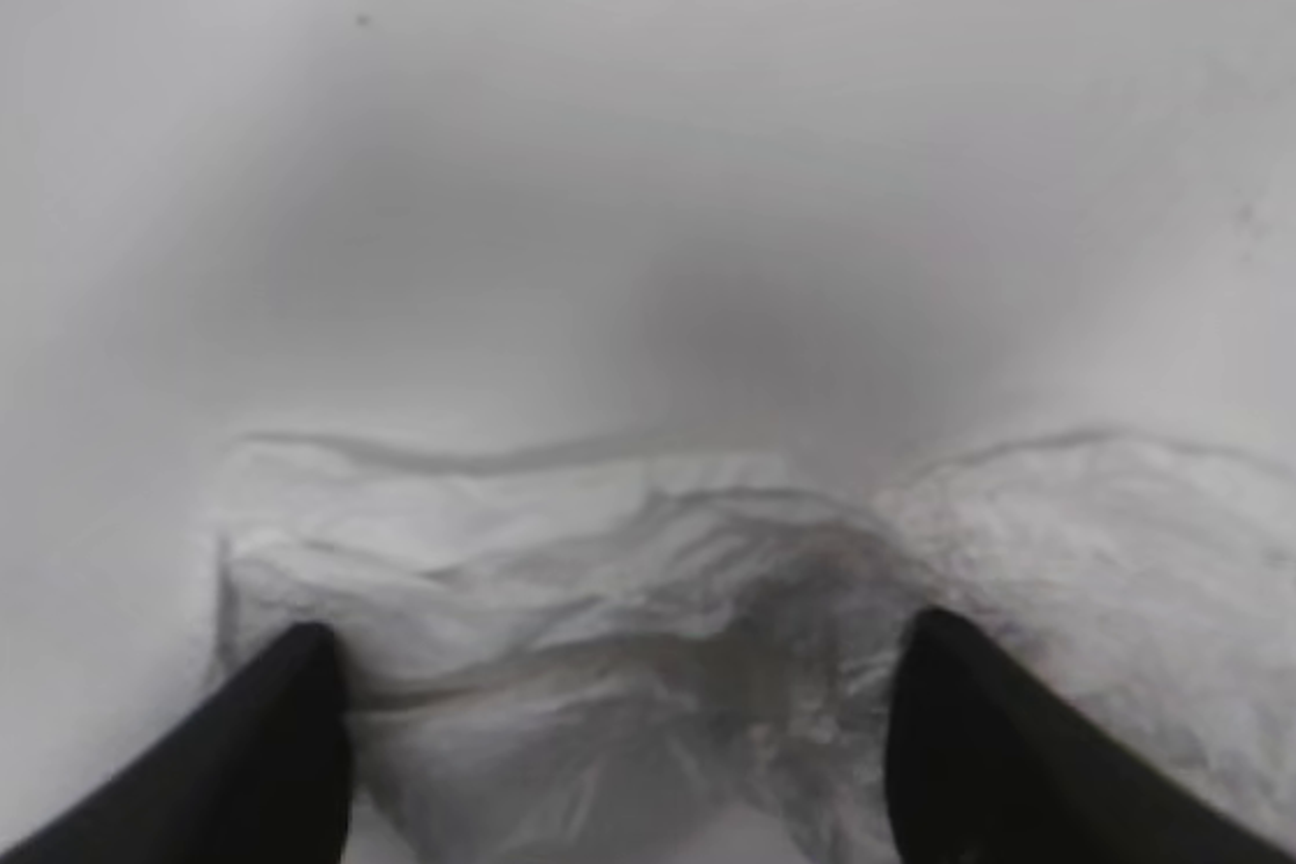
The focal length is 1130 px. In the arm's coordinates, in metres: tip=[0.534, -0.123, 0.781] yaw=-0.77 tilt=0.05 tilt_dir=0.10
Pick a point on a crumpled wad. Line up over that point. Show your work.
Crumpled wad: pixel (770, 638)
Spot straight below the gripper: (624, 717)
Gap right in the image ≈ 0.016 m
Gap up in the image ≈ 0.010 m
Image right, in the arm's axes = (cos(yaw), sin(yaw)) = (cos(-0.77), sin(-0.77)) = (0.718, -0.696)
Image up, in the arm's axes = (-sin(yaw), cos(yaw)) = (0.696, 0.718)
Move = gap right · image right + gap up · image up = 0.016 · (0.718, -0.696) + 0.010 · (0.696, 0.718) = (0.018, -0.004) m
Target = tip + move = (0.534, -0.123) + (0.018, -0.004) = (0.552, -0.127) m
Distance to move = √(0.018² + (-0.004)²) = 0.018 m
Already lined up (within 0.02 m)? 0.018 < 0.02, so yes
